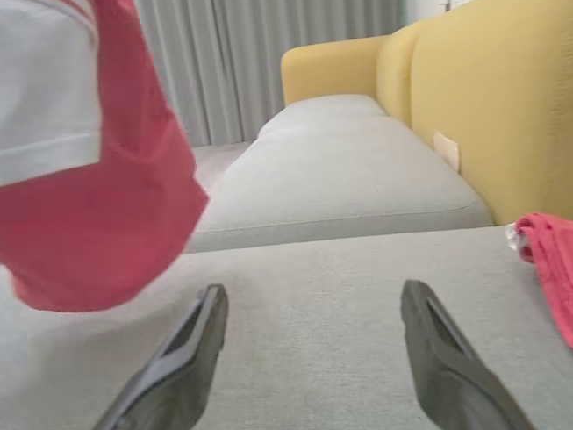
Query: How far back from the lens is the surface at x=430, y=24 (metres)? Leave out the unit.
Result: 1.45
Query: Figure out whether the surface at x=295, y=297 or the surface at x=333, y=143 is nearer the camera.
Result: surface at x=295, y=297
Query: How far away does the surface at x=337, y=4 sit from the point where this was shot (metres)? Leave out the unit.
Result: 3.65
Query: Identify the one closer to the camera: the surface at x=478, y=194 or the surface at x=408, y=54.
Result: surface at x=478, y=194
